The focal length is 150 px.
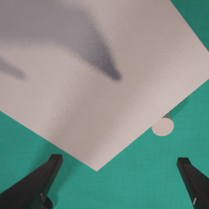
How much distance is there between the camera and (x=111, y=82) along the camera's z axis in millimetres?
165

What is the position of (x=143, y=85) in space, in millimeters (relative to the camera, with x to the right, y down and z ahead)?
(43, -21, 163)

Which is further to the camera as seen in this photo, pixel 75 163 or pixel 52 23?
pixel 75 163

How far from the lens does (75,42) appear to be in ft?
0.500

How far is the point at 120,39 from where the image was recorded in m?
0.147

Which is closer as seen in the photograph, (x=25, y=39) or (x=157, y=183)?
(x=25, y=39)

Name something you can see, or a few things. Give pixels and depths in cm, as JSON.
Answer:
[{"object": "box", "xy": [85, 65], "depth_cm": 16.1}, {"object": "cylinder", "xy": [163, 126], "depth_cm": 19.6}]

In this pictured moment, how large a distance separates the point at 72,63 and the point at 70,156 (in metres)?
0.163

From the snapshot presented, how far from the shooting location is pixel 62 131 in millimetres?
198

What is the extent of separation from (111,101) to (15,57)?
0.105 meters

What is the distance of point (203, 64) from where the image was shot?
0.147 metres

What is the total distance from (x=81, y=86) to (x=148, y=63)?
2.99 inches

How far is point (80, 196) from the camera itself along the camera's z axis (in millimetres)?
302

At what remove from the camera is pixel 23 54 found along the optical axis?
0.163 m

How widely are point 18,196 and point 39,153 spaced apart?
0.656 ft

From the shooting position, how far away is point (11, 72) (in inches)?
6.77

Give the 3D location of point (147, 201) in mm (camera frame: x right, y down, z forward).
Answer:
(85, 193, 296)
